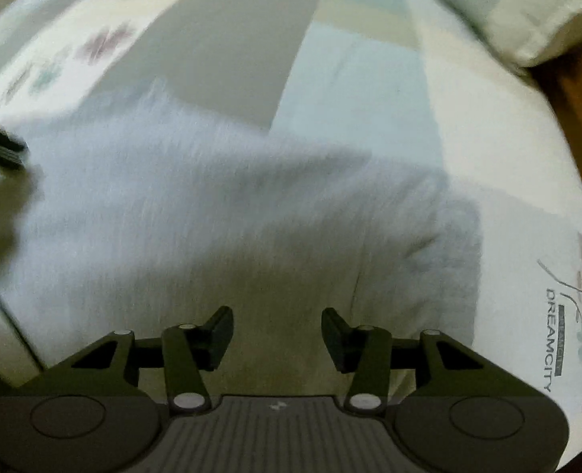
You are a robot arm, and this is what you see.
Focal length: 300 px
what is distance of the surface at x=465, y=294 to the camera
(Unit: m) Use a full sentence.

In this image, the depth of the surface at x=465, y=294 is roughly 0.233 m.

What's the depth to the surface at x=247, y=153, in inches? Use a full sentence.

Measured from the camera, the surface at x=247, y=153 is 10.4 in away.

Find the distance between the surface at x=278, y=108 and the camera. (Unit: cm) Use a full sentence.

The range from the camera to the surface at x=278, y=108 is 29.6 cm.

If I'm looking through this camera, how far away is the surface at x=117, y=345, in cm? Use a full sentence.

From where the picture was taken, the surface at x=117, y=345 is about 7.8 cm away.

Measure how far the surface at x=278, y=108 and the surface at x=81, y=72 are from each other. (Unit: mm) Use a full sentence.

The vector from the surface at x=278, y=108 to the surface at x=81, y=72 has a length of 324 mm.

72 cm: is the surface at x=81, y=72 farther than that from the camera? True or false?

false

